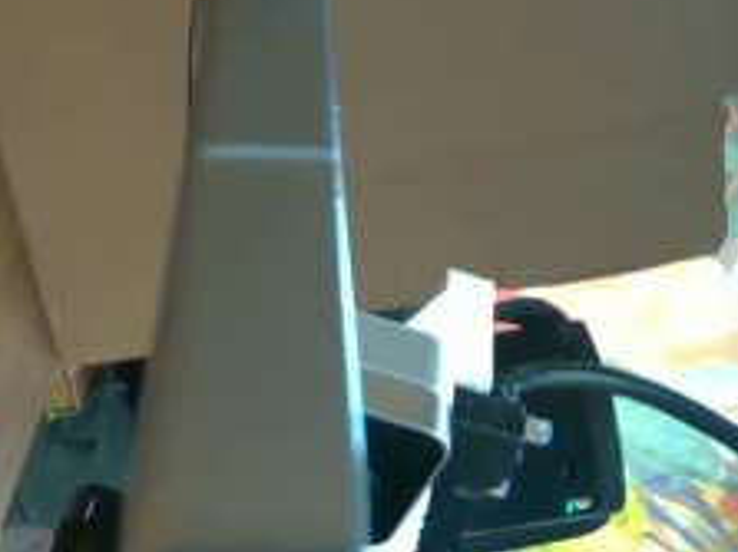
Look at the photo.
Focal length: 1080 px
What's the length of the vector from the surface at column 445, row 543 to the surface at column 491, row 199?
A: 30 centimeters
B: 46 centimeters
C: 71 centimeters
C
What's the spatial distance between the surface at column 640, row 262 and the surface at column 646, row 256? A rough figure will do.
1 centimeter.
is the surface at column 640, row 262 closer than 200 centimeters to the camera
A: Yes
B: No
A
